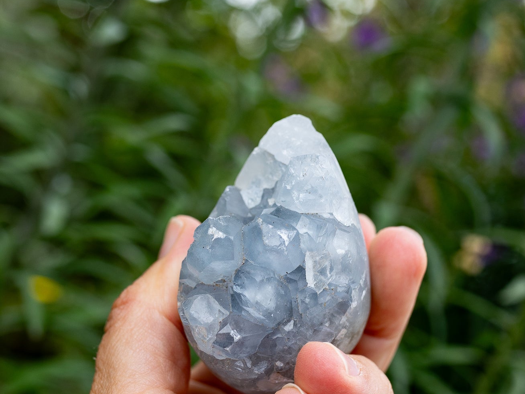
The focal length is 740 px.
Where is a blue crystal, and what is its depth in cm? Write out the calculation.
Position in the image: (277, 264)
Opposite edges: (241, 390), (311, 123)
Apparent size = √((311 − 241)² + (390 − 123)²) = 276 px
True size ≈ 7.2 cm
Distance from the camera = focal length × true size ÷ apparent size = 740 × 7.2 ÷ 276 = 19.3 cm
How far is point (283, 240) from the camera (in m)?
0.192
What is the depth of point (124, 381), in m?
0.192
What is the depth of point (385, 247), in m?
0.223
